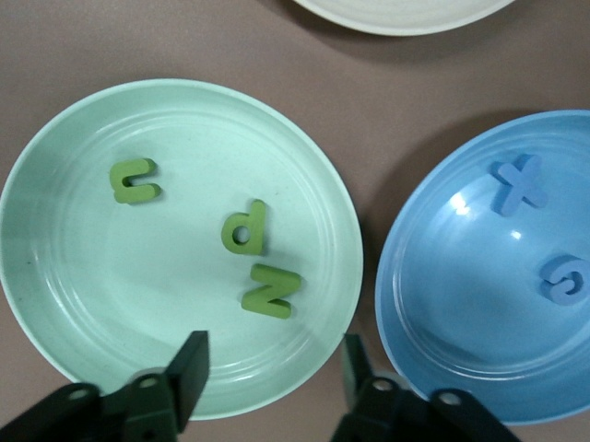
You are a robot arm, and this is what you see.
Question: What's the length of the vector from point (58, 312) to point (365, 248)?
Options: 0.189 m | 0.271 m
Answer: 0.189 m

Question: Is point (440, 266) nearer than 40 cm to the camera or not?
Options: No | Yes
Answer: Yes

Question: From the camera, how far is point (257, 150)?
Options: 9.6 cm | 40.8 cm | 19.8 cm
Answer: 19.8 cm

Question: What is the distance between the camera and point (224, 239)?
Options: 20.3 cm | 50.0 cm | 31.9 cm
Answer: 20.3 cm

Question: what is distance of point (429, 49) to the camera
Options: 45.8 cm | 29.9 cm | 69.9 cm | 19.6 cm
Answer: 19.6 cm

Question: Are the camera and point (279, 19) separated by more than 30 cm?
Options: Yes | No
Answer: No

